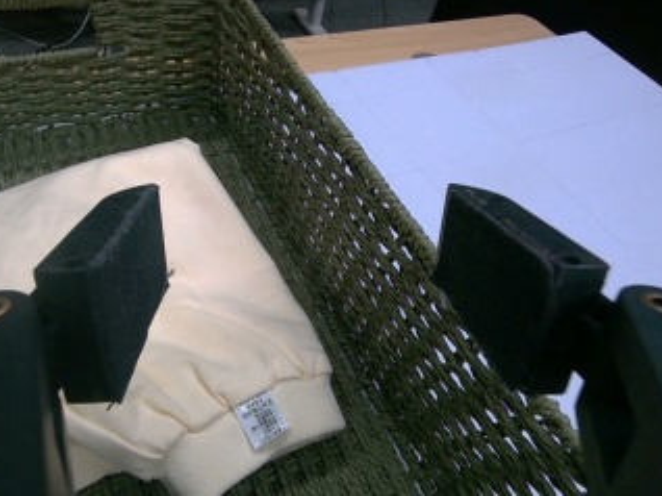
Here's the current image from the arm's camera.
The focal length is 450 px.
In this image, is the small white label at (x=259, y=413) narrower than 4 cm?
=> Yes
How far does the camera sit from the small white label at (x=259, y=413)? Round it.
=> Roughly 8 in
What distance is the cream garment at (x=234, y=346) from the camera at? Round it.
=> Roughly 9 in
